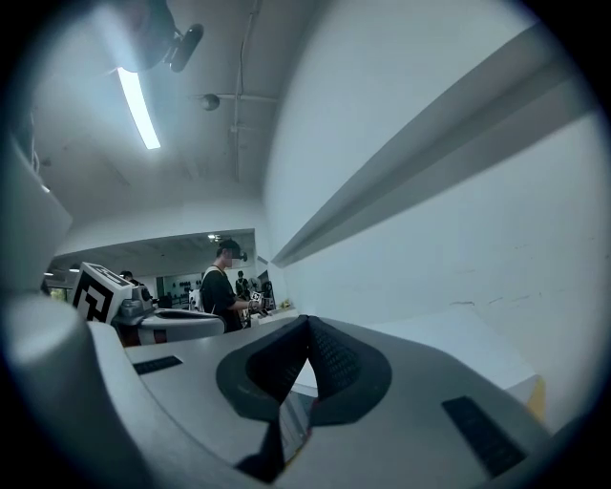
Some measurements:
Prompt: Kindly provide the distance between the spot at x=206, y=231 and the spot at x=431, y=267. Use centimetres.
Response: About 260 centimetres, straight-line.

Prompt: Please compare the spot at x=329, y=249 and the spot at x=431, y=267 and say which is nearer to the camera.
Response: The closer one is the spot at x=431, y=267.

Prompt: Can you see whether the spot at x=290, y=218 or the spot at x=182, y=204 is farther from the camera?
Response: I think the spot at x=182, y=204.

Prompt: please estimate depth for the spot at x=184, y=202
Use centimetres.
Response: Approximately 199 centimetres.

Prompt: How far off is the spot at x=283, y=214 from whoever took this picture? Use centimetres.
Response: Its depth is about 132 centimetres.

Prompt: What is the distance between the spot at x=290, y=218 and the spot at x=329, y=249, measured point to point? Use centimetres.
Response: I'd say 41 centimetres.

